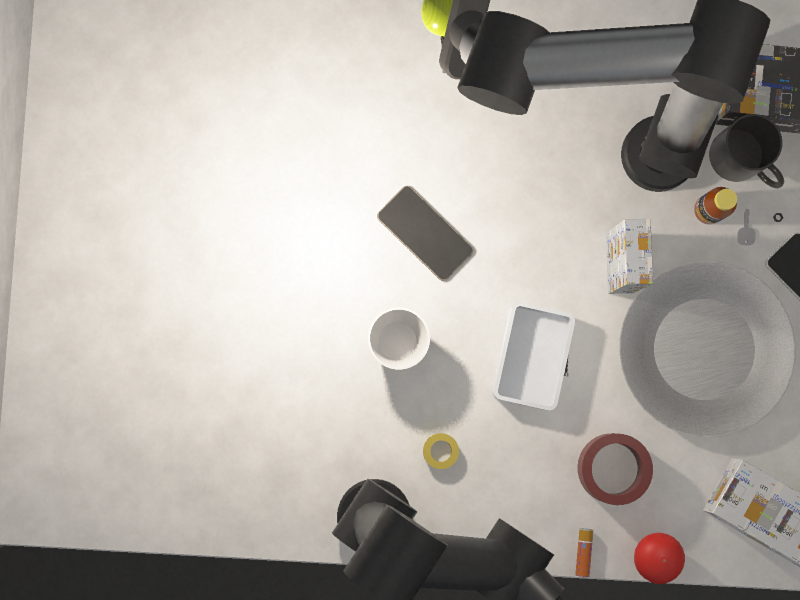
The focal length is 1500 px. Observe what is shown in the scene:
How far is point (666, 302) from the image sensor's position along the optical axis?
2264 mm

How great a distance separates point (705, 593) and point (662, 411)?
0.921 metres

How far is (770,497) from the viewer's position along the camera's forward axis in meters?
2.188

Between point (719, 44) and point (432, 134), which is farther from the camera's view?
point (432, 134)

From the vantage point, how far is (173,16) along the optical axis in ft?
7.512

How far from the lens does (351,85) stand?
90.07 inches

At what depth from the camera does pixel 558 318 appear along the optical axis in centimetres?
226.4

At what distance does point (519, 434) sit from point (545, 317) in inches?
7.10

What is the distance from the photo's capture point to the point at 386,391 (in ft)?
7.392

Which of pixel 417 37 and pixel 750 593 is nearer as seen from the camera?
pixel 417 37

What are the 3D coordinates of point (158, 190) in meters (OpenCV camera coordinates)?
(-0.365, -0.165, 2.269)

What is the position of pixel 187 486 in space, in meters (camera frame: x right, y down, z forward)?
(-0.316, 0.278, 2.235)

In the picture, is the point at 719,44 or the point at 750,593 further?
the point at 750,593

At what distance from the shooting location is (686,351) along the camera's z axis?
2.264 meters

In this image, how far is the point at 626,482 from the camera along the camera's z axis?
2.251m

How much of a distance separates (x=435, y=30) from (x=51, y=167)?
0.683 m

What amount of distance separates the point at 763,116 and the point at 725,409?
1.439 feet
